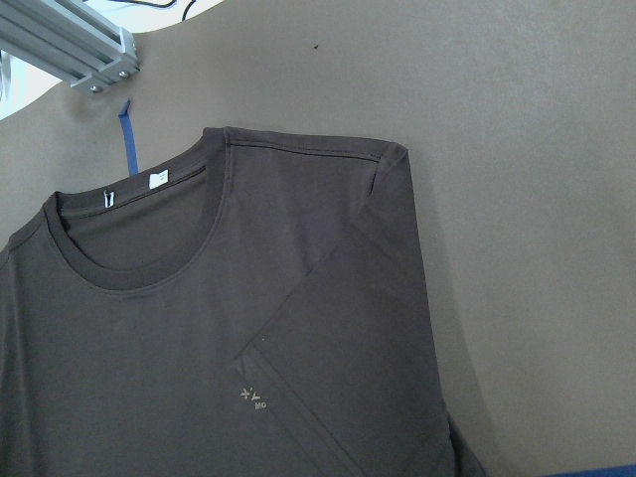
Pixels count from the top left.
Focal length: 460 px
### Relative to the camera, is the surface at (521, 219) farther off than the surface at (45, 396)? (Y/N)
N

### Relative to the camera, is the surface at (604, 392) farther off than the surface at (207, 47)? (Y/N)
N

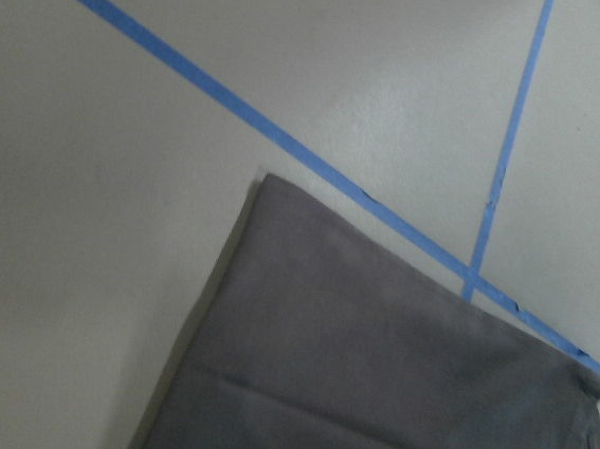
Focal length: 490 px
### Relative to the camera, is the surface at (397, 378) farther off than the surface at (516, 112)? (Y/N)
N

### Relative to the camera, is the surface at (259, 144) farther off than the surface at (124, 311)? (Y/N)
Y

